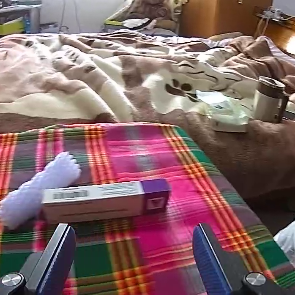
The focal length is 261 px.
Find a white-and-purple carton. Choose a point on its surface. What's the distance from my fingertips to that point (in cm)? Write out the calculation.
Where the fingertips would meet: pixel (135, 229), depth ≈ 13.1 cm
White-and-purple carton: pixel (105, 203), depth ≈ 25.6 cm
Forward = object depth - fingertip depth = 25.6 - 13.1 = 12.5 cm
Right of the fingertips ≈ -3.0 cm
Down from the fingertips ≈ 0.7 cm
Total distance = √(forward² + right² + down²) = √(12.5² + (-3.0)² + 0.7²) = 12.9 cm
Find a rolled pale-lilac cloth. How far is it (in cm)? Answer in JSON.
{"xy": [39, 195], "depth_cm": 26.0}
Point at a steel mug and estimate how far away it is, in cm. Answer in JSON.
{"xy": [268, 99], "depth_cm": 66.8}
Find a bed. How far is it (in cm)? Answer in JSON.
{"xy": [97, 76], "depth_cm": 73.4}
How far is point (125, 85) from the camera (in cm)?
77.0
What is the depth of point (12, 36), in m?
1.349
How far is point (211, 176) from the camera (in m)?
0.348
